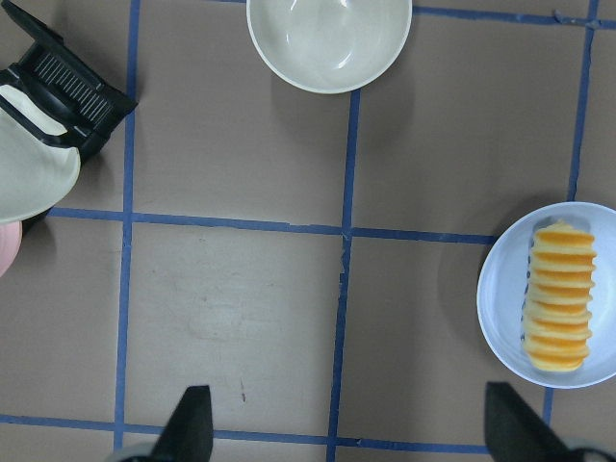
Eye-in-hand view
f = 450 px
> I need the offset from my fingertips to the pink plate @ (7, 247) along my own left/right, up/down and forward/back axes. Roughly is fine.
That's 0.33m to the left, 0.01m up and 0.30m forward.
